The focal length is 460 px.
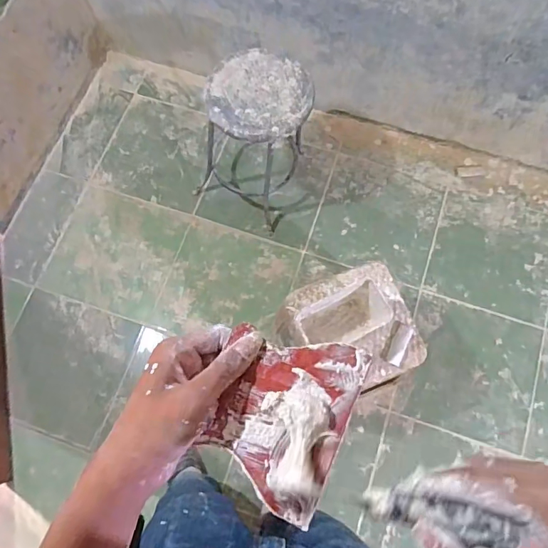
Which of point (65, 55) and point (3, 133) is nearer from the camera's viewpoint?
point (3, 133)

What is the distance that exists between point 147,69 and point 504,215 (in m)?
1.43

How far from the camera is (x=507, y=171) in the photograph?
1.63 m

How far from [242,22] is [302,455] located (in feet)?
4.81

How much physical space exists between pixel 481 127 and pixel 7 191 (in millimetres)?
1567

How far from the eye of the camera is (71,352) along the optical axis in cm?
141.5

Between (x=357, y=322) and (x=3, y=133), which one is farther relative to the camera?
(x=3, y=133)

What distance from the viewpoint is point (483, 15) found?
1159mm

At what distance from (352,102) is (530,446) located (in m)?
1.24

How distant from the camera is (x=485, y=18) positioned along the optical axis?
116.7cm

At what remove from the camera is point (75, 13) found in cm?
147.4

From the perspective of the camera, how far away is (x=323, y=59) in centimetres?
142.6

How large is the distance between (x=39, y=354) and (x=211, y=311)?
0.54m

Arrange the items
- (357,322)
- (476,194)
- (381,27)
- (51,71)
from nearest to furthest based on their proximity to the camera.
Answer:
(357,322), (381,27), (51,71), (476,194)

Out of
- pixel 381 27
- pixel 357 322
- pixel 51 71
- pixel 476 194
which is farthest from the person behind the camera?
pixel 476 194

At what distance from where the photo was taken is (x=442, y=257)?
5.063ft

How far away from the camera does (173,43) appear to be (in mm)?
1594

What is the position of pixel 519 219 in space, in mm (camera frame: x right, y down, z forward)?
(856, -190, 1592)

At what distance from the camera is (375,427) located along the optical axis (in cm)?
138.5

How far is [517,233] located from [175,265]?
117.4cm

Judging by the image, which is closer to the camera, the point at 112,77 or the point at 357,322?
the point at 357,322

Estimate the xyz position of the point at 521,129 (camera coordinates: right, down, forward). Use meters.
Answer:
(0.802, -0.467, 1.482)

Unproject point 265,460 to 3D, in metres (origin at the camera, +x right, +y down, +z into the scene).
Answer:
(-0.006, 0.127, 0.312)
